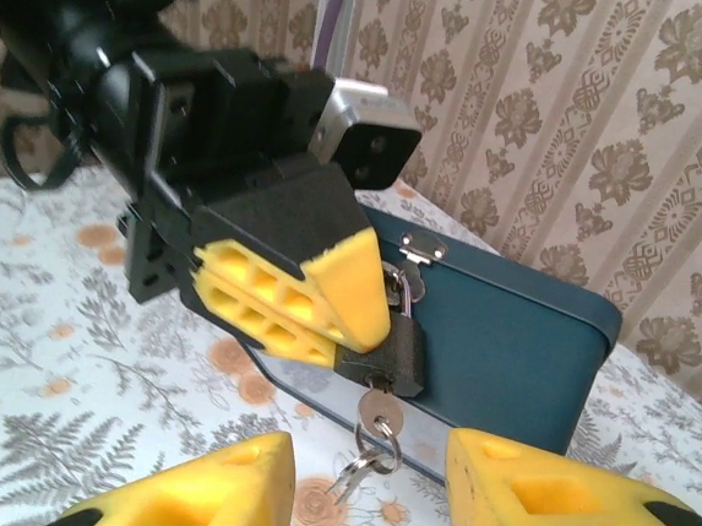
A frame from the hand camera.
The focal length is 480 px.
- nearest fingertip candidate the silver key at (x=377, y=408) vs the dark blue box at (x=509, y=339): the silver key
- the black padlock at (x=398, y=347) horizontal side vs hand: right
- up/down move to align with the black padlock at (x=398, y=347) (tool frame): down: 1 inch
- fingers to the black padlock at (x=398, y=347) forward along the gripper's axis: 3 inches
